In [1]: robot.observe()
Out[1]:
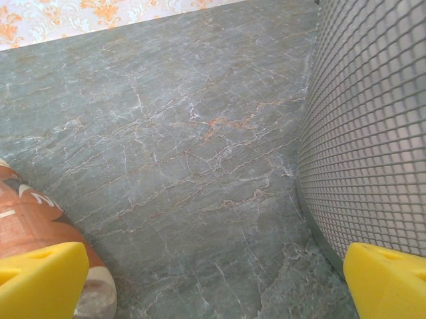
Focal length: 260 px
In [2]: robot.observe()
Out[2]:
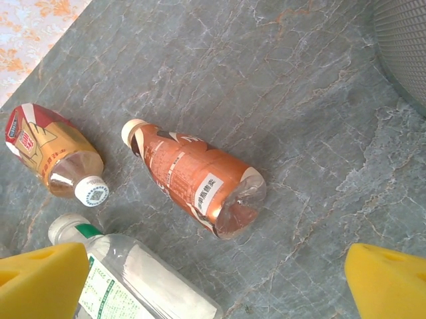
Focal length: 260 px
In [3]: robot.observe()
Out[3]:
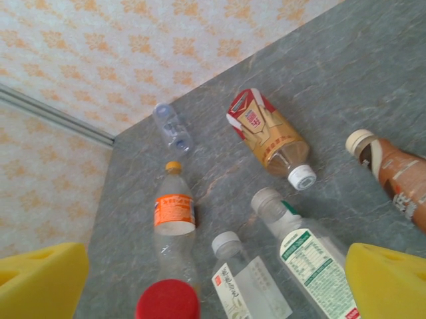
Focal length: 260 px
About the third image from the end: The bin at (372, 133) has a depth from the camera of 9 cm.
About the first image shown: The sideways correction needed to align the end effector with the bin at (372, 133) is 6 cm right.
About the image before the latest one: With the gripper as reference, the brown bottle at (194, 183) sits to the left.
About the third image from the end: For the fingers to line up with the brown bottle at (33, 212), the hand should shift 9 cm left.
